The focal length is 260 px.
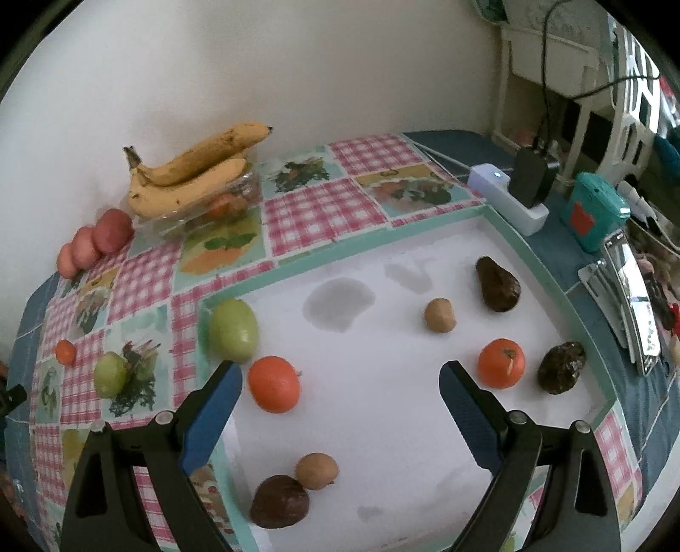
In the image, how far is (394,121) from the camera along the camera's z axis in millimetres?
402

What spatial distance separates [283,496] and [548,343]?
23.4 centimetres

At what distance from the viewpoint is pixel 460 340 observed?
0.609 feet

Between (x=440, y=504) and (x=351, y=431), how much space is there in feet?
0.279

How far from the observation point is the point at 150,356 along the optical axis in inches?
8.27

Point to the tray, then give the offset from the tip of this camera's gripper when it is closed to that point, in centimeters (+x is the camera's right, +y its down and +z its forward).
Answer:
(332, 255), offset (-0.7, -6.7, 8.9)

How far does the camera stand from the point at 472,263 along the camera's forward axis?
0.736ft

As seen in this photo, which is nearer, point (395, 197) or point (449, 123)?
point (395, 197)

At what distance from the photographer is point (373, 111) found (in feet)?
1.247

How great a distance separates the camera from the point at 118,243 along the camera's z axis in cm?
31.8

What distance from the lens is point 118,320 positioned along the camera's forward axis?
23.6 cm

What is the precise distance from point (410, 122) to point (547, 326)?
0.426 m

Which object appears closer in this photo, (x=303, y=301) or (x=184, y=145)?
(x=303, y=301)

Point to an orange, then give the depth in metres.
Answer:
(275,383), 0.150 metres

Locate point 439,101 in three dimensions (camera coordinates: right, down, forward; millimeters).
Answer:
(196, -372, 380)

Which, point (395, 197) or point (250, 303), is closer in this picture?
point (250, 303)

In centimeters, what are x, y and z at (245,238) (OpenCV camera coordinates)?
(-10.5, -6.1, 27.9)

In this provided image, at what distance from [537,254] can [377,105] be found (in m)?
0.357

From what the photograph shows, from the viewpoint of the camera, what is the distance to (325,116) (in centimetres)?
37.0
